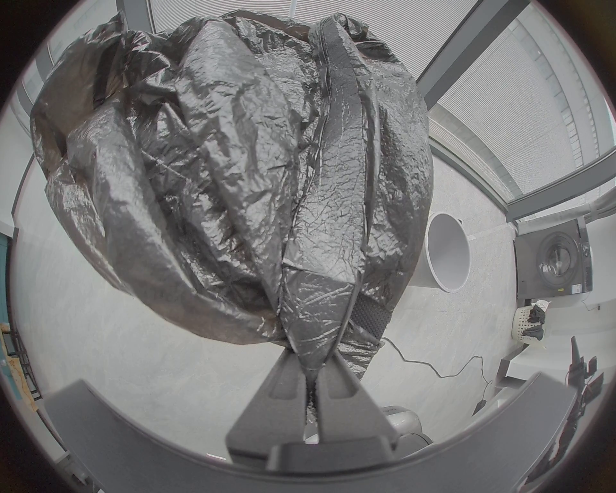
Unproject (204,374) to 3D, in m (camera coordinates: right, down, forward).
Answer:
(-0.337, 0.415, 0.400)

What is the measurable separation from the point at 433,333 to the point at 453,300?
195 millimetres

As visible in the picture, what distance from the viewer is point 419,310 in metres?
0.571

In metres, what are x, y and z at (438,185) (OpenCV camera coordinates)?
(0.696, -0.330, 0.715)

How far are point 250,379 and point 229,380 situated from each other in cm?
6.9

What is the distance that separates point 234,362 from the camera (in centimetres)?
43.2

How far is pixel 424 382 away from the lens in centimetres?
51.9

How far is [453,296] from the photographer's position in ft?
2.040

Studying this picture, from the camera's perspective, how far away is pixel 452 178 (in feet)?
2.490

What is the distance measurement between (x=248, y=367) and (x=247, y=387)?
7.4 centimetres

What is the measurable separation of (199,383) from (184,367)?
73mm

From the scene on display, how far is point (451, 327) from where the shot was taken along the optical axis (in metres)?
0.592

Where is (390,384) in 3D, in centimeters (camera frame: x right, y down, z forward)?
(32.3, 54.3, 49.6)

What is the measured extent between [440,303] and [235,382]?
0.861 metres

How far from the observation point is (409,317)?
1.833 feet

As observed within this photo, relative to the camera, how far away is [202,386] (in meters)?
0.384

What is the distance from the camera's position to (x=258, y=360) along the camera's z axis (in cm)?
44.5
